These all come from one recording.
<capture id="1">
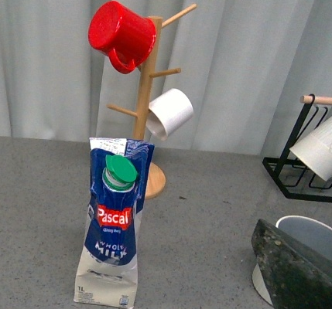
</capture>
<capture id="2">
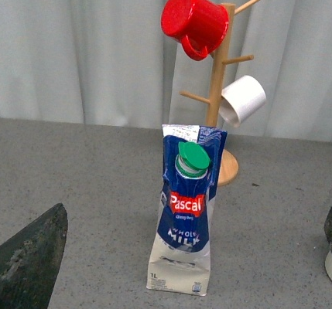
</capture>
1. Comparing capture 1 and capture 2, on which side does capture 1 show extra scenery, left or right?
Right
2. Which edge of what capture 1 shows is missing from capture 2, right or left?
Right
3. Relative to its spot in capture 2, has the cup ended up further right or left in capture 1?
Left
